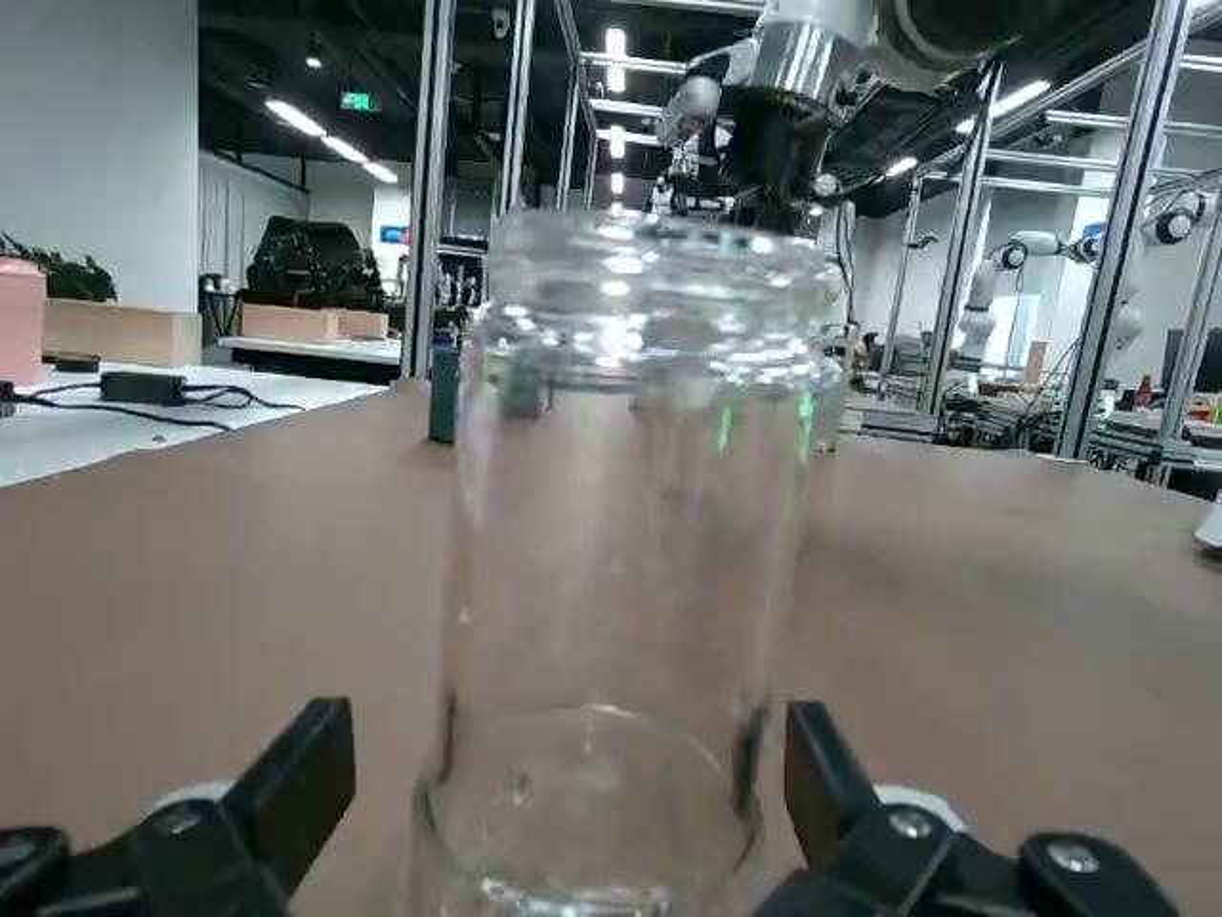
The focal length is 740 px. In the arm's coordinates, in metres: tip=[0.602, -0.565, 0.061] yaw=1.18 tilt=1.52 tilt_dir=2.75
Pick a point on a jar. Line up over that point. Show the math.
Jar: pixel (646, 415)
Where the gripper would land: below the picture
Offset right in the picture ~ 0.007 m
Offset up in the picture ~ -0.048 m (as if seen from straight overhead; perspective puts the point's pixel above the landing spot)
Picture right, in the arm's axes = (cos(yaw), sin(yaw)) = (cos(1.18), sin(1.18)) = (0.381, 0.925)
Picture up, in the arm's axes = (-sin(yaw), cos(yaw)) = (-0.925, 0.381)
Move = offset right * picture right + offset up * picture up = 0.007 * (0.381, 0.925) + (-0.048) * (-0.925, 0.381) = (0.047, -0.012) m
New position = tip + move = (0.602, -0.565) + (0.047, -0.012) = (0.649, -0.577) m
Distance to move = sqrt(0.047**2 + (-0.012)**2) = 0.049 m
Lined up before moving (within 0.02 m)? 0.049 >= 0.02, so no
